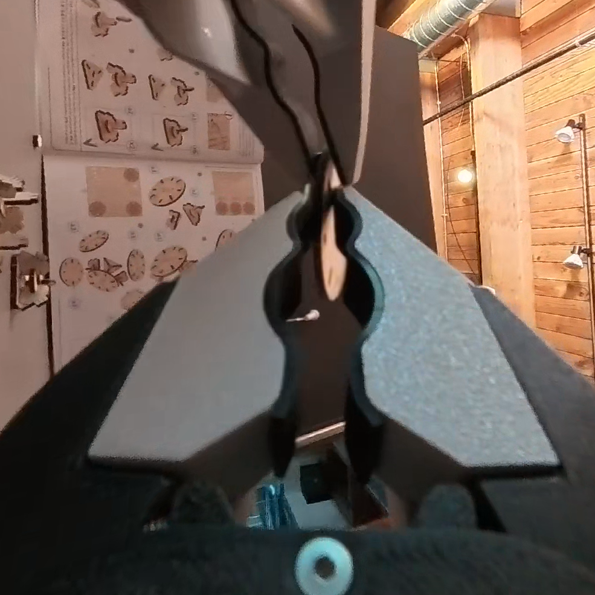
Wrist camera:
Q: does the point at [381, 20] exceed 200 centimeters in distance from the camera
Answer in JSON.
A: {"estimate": true}
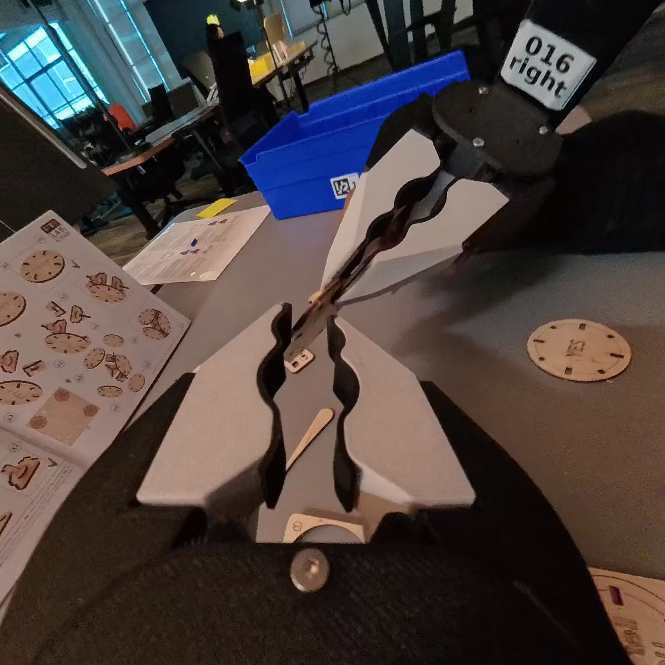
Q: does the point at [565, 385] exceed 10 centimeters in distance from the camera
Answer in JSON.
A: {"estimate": true}
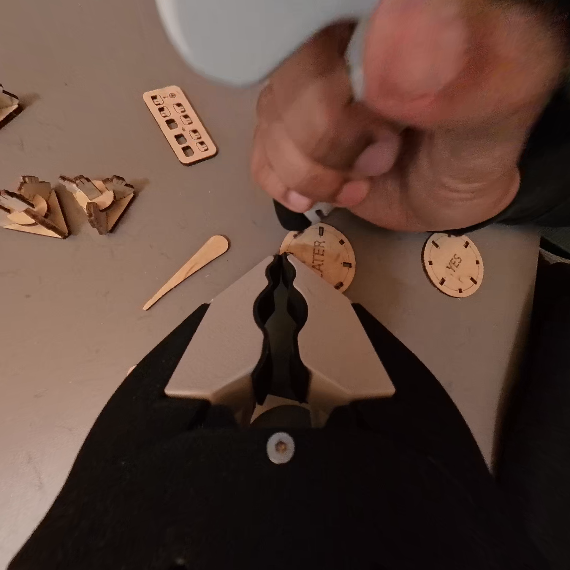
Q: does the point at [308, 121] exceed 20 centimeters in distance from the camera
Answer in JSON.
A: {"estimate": false}
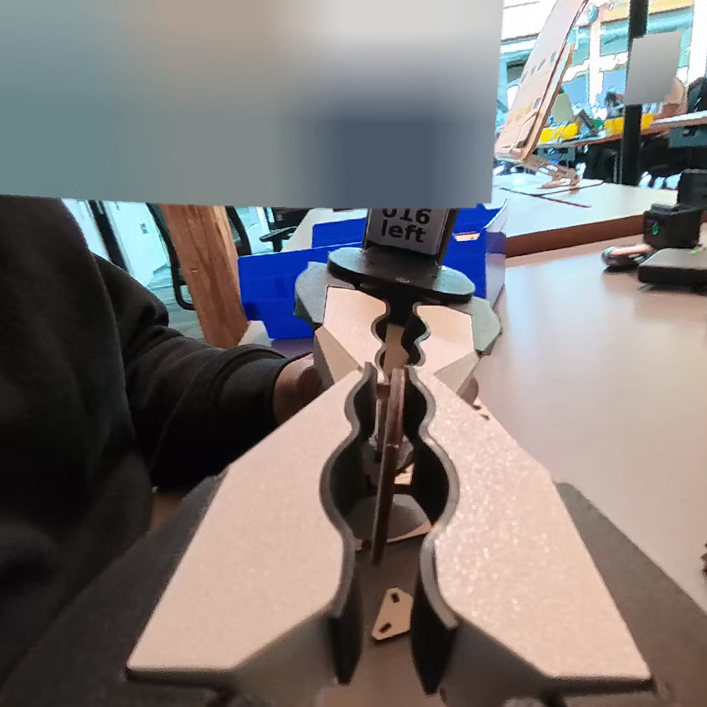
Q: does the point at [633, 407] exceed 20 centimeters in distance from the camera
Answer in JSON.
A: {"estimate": true}
